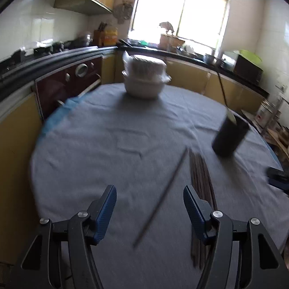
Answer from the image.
> Tell me how far into the scene pixel (152, 191) sits, measured from the camera. Use inches. Digits only.
8.9
> What's the camera depth reading for the cloth-covered counter at (95, 142)? Use inches. Digits only.
11.6
> is the single chopstick at (162, 196) behind pixel (128, 136) depth-wise
no
